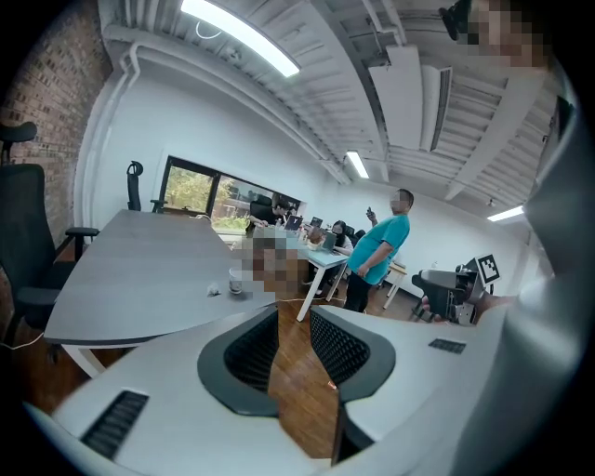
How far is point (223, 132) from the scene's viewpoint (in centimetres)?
188.6

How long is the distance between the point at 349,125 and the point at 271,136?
62.68 inches

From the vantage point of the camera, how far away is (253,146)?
2394mm

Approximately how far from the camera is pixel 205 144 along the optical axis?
1.79 metres

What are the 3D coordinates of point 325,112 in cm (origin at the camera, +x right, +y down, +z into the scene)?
(57.0, -226.0, 205.7)

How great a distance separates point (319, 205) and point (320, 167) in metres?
1.29

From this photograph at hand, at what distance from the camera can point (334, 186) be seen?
4.55 m

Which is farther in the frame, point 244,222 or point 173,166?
point 244,222

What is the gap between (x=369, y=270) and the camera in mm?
1194

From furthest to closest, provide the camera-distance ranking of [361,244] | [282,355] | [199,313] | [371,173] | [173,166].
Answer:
[371,173] > [173,166] > [361,244] > [282,355] > [199,313]

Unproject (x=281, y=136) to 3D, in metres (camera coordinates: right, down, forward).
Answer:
(-0.302, -2.188, 2.726)

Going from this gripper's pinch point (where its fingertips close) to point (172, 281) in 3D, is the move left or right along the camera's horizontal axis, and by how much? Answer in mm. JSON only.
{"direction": "left", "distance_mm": 474}

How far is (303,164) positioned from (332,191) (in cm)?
150.3

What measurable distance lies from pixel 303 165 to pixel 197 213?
2857 mm

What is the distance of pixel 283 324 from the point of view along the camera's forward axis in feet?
4.25

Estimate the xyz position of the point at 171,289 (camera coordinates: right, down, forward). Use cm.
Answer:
(-43.7, 19.5, 38.2)

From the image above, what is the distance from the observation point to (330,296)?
1.95 metres

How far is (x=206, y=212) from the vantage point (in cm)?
239.4

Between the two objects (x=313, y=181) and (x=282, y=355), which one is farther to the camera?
(x=313, y=181)

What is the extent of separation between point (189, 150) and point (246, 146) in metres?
1.04

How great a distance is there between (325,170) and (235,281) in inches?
186.10

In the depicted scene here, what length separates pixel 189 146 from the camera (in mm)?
1616

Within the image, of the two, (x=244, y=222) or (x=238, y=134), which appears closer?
(x=238, y=134)

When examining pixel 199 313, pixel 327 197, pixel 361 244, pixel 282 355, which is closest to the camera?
pixel 199 313

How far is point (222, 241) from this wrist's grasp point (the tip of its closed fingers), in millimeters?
1017

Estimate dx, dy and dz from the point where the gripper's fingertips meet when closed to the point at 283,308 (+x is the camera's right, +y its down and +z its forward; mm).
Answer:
(-148, 821, 1438)

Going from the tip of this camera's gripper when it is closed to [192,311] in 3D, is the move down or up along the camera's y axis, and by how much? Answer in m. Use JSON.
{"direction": "down", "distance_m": 0.188}
